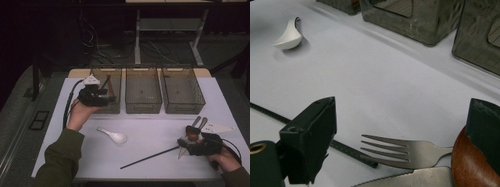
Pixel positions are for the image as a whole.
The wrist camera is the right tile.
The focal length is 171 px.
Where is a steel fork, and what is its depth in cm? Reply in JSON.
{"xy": [395, 150], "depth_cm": 14.0}
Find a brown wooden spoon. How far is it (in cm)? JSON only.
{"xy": [472, 167], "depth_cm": 10.8}
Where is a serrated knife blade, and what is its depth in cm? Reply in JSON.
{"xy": [414, 178], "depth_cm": 12.3}
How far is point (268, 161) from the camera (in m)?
0.05
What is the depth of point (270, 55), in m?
0.26
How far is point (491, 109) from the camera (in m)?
0.08
